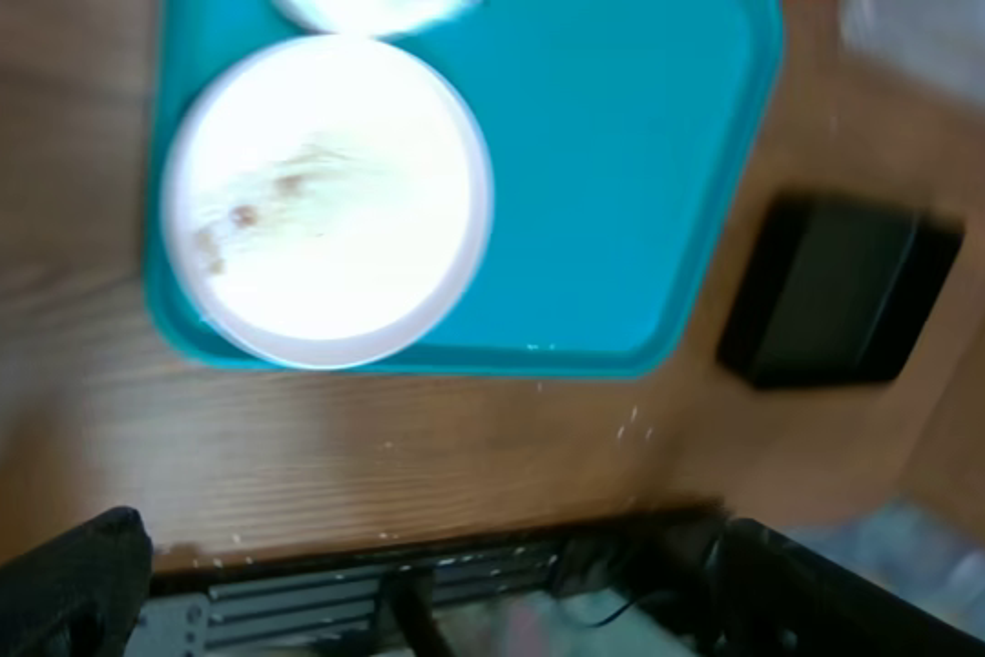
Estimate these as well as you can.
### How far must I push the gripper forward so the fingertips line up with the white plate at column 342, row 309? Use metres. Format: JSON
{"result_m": 0.265}

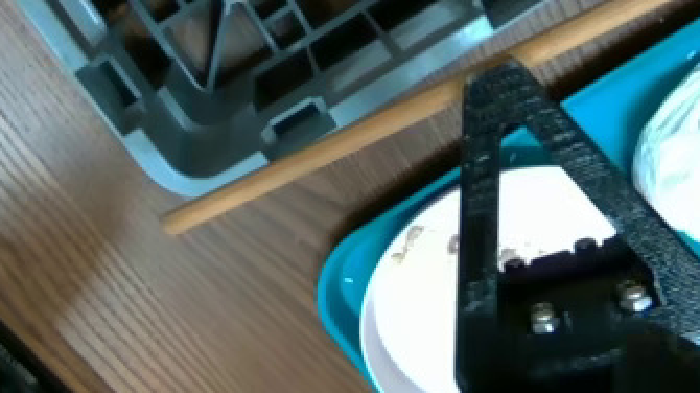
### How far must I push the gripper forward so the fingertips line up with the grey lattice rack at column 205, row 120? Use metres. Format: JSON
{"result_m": 0.200}

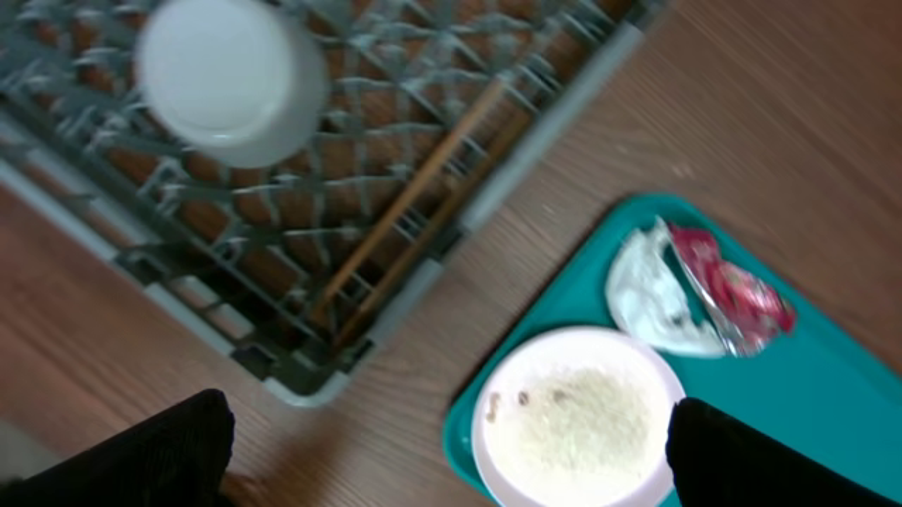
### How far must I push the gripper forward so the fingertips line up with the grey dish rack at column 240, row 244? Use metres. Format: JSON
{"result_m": 0.267}

